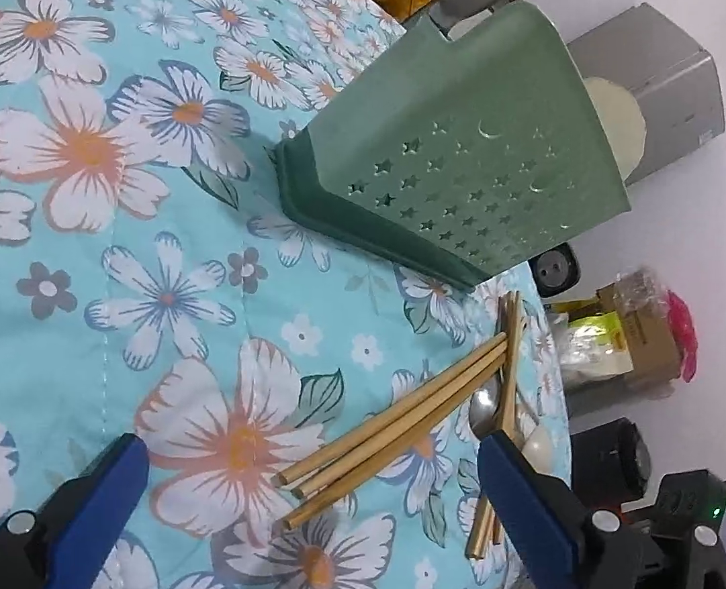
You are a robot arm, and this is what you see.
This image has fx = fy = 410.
(1) How far does the camera sit from the bamboo chopsticks at (x=393, y=428), in cm? Just the number.
Solution: 16.6
(2) Which is nearer to us in this shot, the surface at (x=612, y=284) or the flowered tablecloth at (x=57, y=274)?
Solution: flowered tablecloth at (x=57, y=274)
(3) Checking: how far is the flowered tablecloth at (x=57, y=274) from the bamboo chopsticks at (x=393, y=428), in cm? Just the number.
Solution: 13.7
(4) What is the distance between the camera and the green perforated utensil holder at (x=473, y=166), in cm? Just the number.
Solution: 18.0
